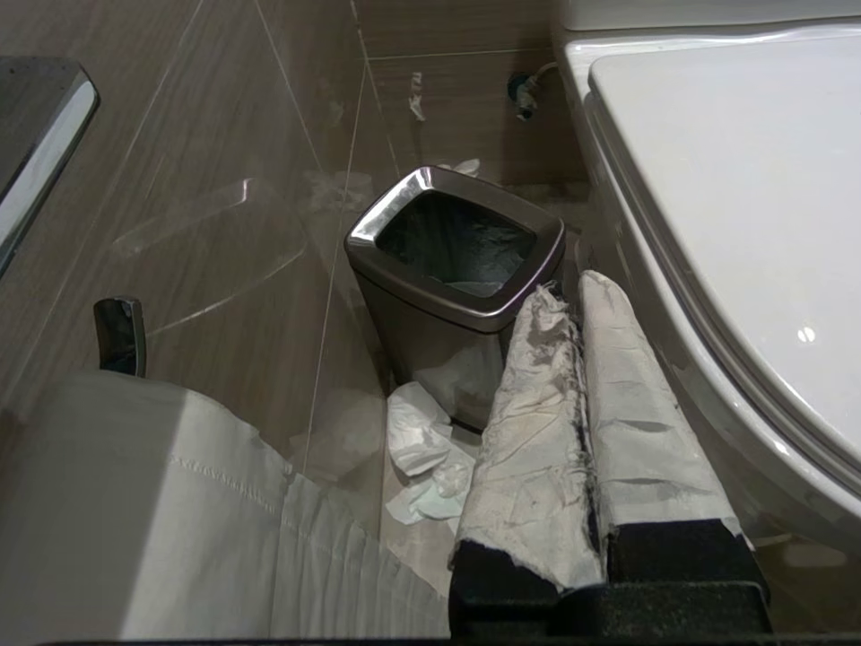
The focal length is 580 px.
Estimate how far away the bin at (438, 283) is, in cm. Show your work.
Real size ~ 27.7 cm
Opposite edges: (394, 374), (488, 183)
Size in pixels = sqrt((488 - 394)**2 + (374 - 183)**2) = 213 px
Distance = focal length * real size / size in pixels = 580 * 27.7 / 213 = 75.4 cm
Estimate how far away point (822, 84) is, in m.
0.508
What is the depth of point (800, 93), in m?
0.501
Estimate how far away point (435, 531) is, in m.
0.699
